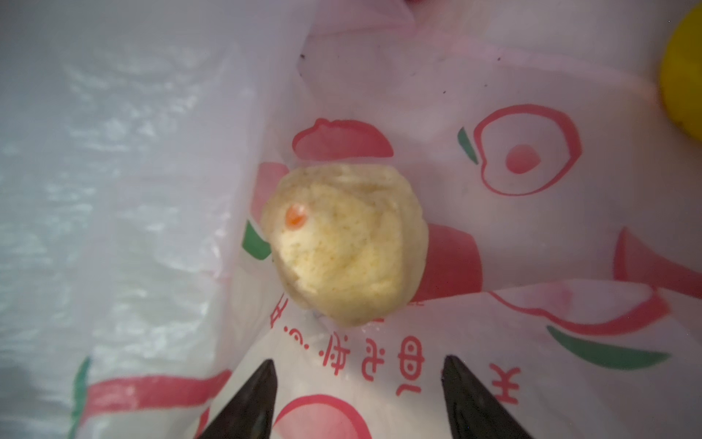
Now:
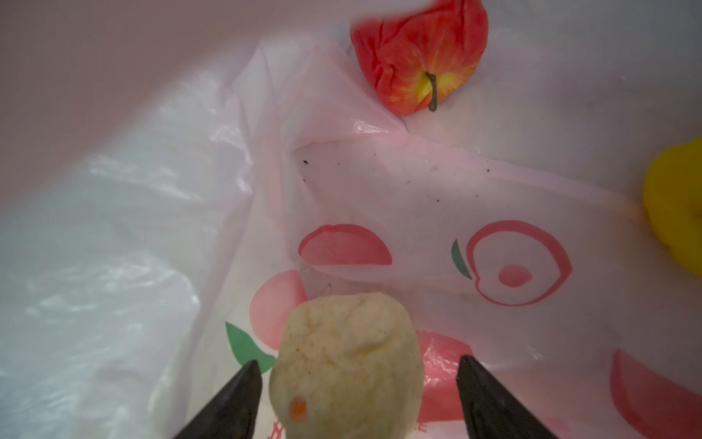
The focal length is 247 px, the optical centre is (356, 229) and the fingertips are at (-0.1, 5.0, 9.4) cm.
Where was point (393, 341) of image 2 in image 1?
[398, 188]
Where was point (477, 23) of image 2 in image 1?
out of view
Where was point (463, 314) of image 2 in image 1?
[467, 203]
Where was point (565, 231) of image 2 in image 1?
[577, 112]
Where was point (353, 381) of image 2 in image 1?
[357, 201]
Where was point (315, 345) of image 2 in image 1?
[313, 179]
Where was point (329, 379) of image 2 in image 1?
[331, 194]
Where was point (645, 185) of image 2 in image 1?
[662, 63]
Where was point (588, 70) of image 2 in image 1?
out of view
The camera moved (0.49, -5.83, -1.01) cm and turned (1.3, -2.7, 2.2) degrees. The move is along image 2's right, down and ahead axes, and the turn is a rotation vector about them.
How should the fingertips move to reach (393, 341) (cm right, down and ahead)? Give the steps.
Same point in image 1: (398, 188)
Lens distortion: small
Corrected for the turn = (398, 188) rotated by (-1.3, 2.7, -2.2) degrees = (408, 192)
Parallax in y = 192 - 341 = -149 px
Pixels from centre = 192 - 229 = -37 px
Depth = (focal length · move down - pixels from centre · move ahead) / parallax = (247 · (-5.83) - (-37) · (-1.01)) / (-149) = (-1440.01 - 37.37) / (-149) = -1477.38 / (-149) = 9.9 cm
Right of the camera ≈ 1.5 cm
Down from the camera ≈ 4.2 cm
From the fingertips = (right, down, depth) - fingertips = (1.5, 4.2, 9.9) - (-0.1, 5.0, 9.4) = (1.6, -0.8, 0.5) cm
Is that point where the fingertips would close? maybe
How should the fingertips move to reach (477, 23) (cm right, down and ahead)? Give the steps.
Same point in image 1: out of view, so can't triangulate
Depth ≈ 11.2 cm
Right of the camera ≈ 5.5 cm
Down from the camera ≈ -8.8 cm
From the fingertips = (right, down, depth) - fingertips = (5.5, -8.8, 11.2) - (-0.1, 5.0, 9.4) = (5.6, -13.8, 1.8) cm
Is that point where the fingertips would close? no
